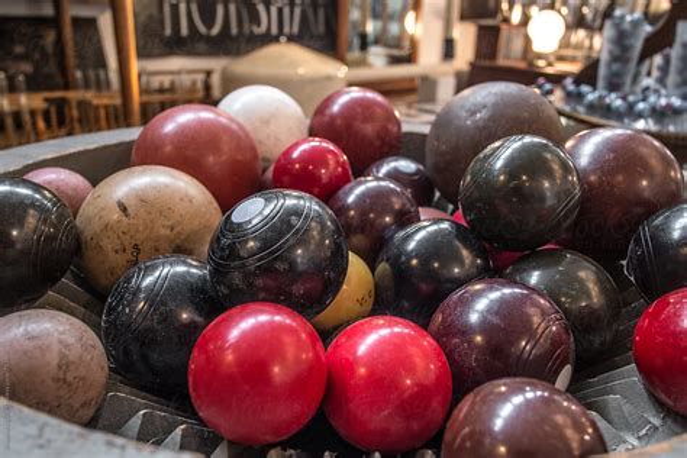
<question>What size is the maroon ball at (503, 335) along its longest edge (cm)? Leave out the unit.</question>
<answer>11.5</answer>
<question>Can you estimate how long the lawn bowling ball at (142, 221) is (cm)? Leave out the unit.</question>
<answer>13.0</answer>
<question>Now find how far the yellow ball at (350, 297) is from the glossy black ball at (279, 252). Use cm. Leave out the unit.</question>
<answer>11.7</answer>
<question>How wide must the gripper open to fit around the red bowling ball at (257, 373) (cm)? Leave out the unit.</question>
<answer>10.4</answer>
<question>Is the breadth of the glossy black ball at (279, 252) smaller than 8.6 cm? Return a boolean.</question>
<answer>false</answer>
